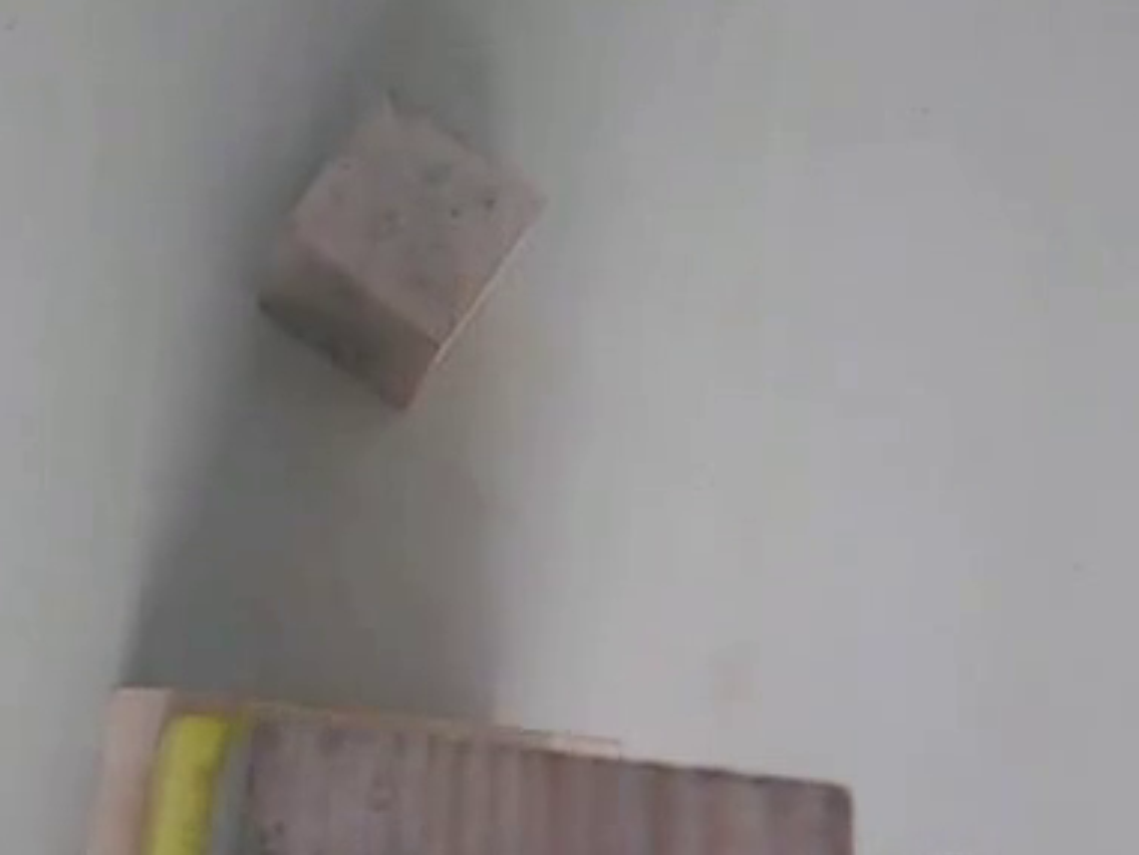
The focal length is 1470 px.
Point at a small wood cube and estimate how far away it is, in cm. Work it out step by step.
Location: (399, 237)
Opposite edges: (322, 349), (462, 147)
Size in pixels = √((462 − 322)² + (349 − 147)²) = 246 px
True size ≈ 5.2 cm
Distance = focal length × true size ÷ size in pixels = 1470 × 5.2 ÷ 246 = 31.1 cm
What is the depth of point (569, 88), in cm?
35.7
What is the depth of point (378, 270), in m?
0.288
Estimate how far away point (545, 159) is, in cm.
35.1
